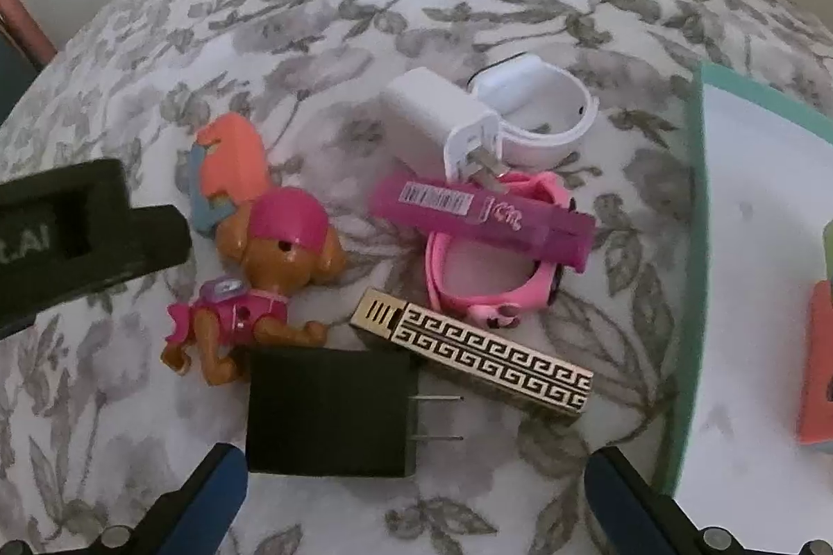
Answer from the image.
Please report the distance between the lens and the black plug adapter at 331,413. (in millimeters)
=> The camera is 121 millimeters from the black plug adapter at 331,413.
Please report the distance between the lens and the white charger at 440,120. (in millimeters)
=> The camera is 134 millimeters from the white charger at 440,120.
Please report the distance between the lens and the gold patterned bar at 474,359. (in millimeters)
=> The camera is 130 millimeters from the gold patterned bar at 474,359.
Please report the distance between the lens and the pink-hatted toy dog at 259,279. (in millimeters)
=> The camera is 148 millimeters from the pink-hatted toy dog at 259,279.
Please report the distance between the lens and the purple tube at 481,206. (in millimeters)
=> The camera is 137 millimeters from the purple tube at 481,206.
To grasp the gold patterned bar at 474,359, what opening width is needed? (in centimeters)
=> I'd say 1.5 centimeters.
